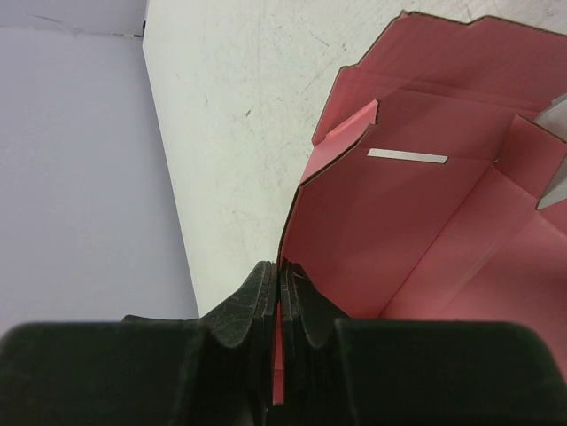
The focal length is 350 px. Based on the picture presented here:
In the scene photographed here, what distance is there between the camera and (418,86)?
11.5cm

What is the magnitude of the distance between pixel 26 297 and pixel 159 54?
47.5 cm

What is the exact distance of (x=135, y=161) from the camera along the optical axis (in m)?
0.704

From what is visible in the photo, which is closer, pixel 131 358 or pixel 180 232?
pixel 131 358

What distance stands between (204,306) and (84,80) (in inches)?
19.92

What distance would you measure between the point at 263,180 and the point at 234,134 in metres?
0.077

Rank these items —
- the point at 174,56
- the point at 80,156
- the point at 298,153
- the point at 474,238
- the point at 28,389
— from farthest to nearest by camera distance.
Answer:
the point at 80,156, the point at 174,56, the point at 298,153, the point at 474,238, the point at 28,389

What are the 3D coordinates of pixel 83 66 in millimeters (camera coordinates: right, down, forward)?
(-398, -292, 694)

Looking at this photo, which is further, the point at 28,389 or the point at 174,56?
the point at 174,56

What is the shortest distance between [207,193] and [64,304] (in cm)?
35.4

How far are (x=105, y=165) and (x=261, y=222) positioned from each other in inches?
18.68

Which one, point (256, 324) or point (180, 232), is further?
point (180, 232)

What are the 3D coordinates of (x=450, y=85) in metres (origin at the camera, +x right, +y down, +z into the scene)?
(0.057, -0.043, 0.117)

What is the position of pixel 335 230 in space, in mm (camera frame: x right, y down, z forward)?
(24, 8, 158)

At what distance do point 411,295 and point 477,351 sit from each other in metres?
0.172

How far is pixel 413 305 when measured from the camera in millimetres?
190

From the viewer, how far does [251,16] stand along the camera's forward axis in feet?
0.987

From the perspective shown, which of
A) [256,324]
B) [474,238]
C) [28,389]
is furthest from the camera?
[474,238]

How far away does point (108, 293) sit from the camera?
2.090 feet

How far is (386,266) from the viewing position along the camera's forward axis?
187mm

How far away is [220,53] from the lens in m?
0.372

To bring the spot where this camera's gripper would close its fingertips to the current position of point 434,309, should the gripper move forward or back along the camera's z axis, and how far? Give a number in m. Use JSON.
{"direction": "forward", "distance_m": 0.028}

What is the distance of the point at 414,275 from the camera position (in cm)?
18.7

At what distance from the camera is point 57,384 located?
0.029 m

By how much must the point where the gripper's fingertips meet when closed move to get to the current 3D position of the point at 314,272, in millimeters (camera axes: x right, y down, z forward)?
(19, 11, 24)

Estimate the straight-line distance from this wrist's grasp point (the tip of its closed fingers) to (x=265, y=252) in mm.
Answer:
200

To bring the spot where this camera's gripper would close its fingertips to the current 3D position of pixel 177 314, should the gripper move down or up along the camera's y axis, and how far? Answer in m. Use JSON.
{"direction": "down", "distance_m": 0.183}
